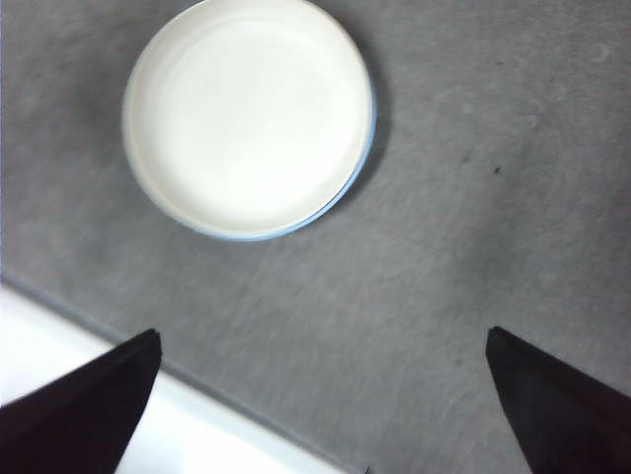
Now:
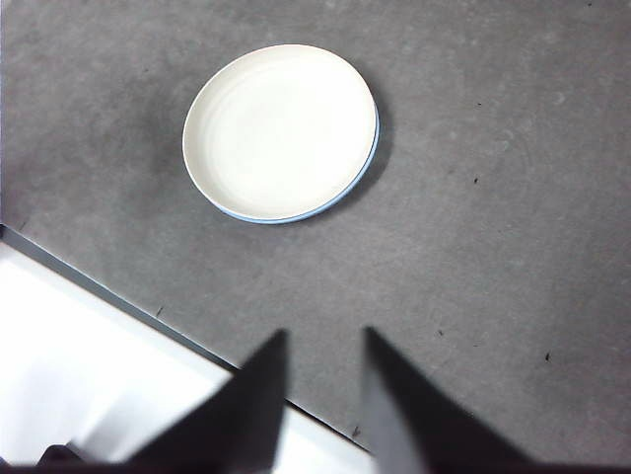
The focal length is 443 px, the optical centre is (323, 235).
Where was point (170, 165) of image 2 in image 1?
[119, 155]
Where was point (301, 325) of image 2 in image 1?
[298, 353]
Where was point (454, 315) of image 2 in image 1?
[473, 340]
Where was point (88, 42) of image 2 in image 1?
out of view
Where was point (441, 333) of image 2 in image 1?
[459, 361]
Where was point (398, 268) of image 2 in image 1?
[407, 284]
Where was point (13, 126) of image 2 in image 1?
out of view
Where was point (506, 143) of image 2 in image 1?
[534, 119]
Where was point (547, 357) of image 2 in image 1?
hidden
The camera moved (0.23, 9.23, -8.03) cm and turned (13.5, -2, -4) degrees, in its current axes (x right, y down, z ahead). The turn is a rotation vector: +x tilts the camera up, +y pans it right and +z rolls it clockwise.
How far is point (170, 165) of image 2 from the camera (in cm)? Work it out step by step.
In image 1: (119, 155)
Lens distortion: small
Without the rotation = (119, 155) rotated by (-13.5, 2, 4) degrees = (143, 248)
Parallax in y = 248 - 165 = 83 px
Pixels from centre = 248 - 235 = 13 px
Depth = (focal length * move down - pixels from centre * move ahead) / parallax = (443 * 9.23 - 13 * (-8.03)) / 83 = (4088.89 - (-104.39)) / 83 = 4193.28 / 83 = 50.5 cm
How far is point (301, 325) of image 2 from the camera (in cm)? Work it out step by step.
In image 1: (298, 353)
Lens distortion: small
Without the rotation = (298, 353) rotated by (-13.5, 2, 4) degrees = (299, 472)
Parallax in y = 472 - 325 = 147 px
Pixels from centre = 472 - 235 = 237 px
Depth = (focal length * move down - pixels from centre * move ahead) / parallax = (443 * 9.23 - 237 * (-8.03)) / 147 = (4088.89 - (-1903.11)) / 147 = 5992 / 147 = 40.8 cm
